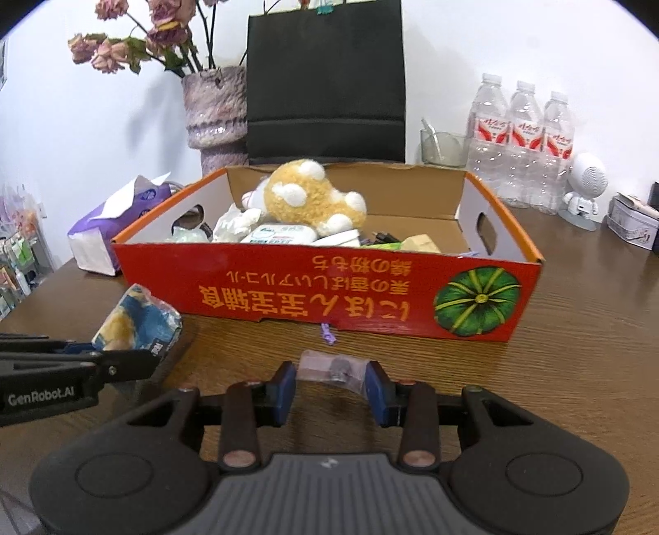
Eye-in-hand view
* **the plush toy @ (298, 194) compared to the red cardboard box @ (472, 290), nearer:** The red cardboard box
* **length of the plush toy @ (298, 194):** 4 in
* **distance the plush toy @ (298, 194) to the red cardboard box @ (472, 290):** 6 in
